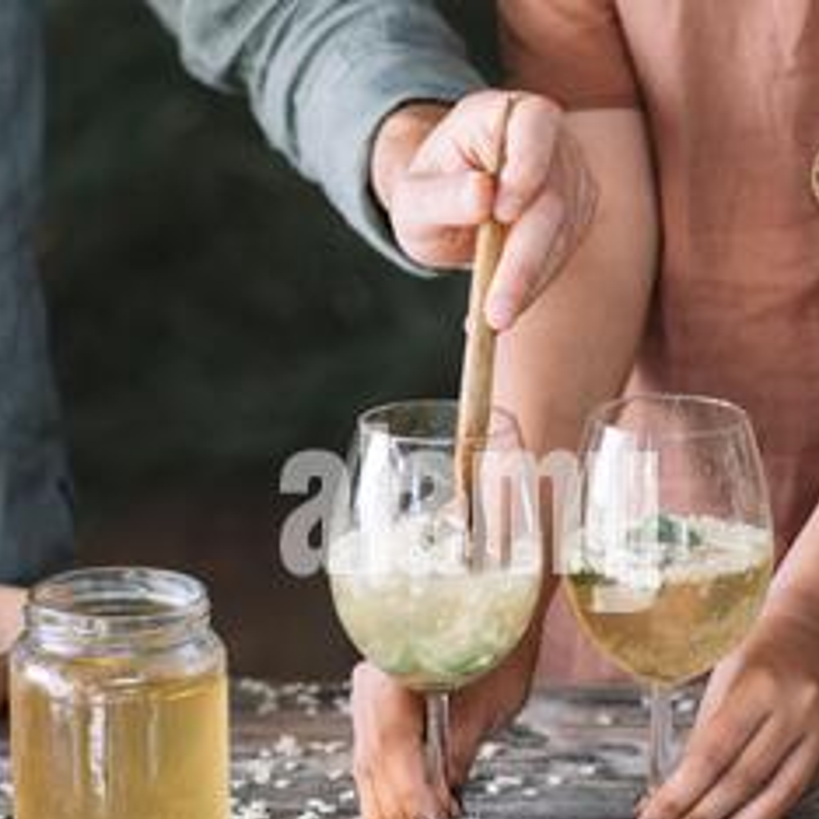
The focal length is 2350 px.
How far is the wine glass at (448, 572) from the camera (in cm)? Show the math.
Opposite edges: (432, 401), (432, 786)
True size: about 24.1 cm
Apparent size = 786 - 401 = 385 px
Depth = focal length * true size / apparent size = 2350 * 24.1 / 385 = 147.1 cm
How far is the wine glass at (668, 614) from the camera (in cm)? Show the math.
Opposite edges: (656, 392), (656, 787)
True size: about 25.4 cm
Apparent size = 787 - 392 = 395 px
Depth = focal length * true size / apparent size = 2350 * 25.4 / 395 = 151.1 cm
